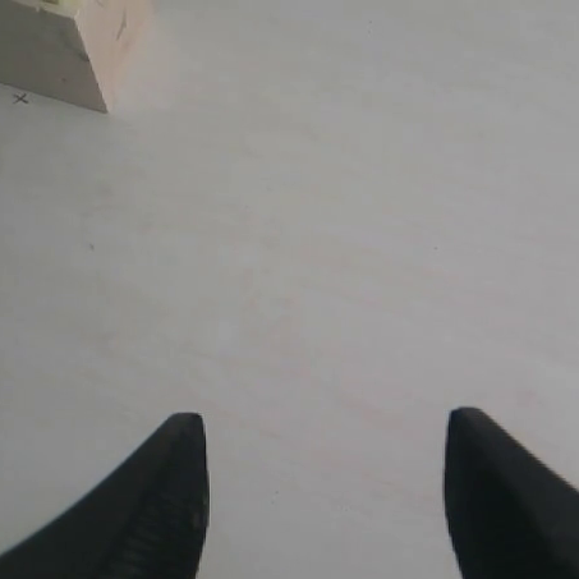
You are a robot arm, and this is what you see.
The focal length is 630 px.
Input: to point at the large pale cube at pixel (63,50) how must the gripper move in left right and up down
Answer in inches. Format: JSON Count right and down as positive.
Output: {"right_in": -5.2, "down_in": -2.8}
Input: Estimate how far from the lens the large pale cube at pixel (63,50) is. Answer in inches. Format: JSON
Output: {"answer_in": 13.0}
